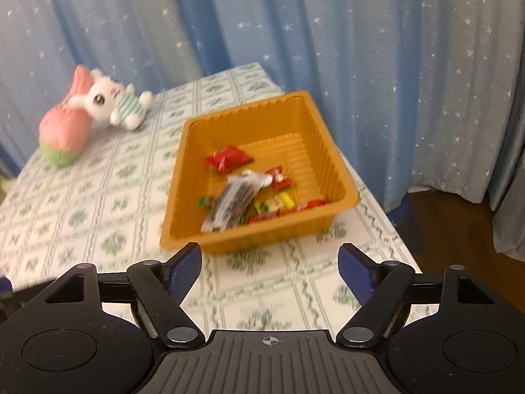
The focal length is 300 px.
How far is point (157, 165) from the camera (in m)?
0.52
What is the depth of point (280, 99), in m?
0.48
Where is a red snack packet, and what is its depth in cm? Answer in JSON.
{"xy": [225, 160], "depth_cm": 44.6}
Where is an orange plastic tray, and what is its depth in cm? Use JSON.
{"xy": [285, 131], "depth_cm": 50.3}
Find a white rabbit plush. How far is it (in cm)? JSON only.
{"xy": [111, 102], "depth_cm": 60.9}
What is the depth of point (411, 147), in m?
1.10
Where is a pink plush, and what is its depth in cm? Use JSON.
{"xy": [65, 128], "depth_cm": 55.6}
